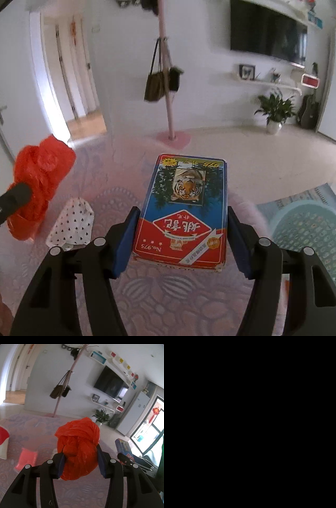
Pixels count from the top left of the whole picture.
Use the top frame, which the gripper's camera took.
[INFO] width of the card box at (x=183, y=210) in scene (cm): 5.7
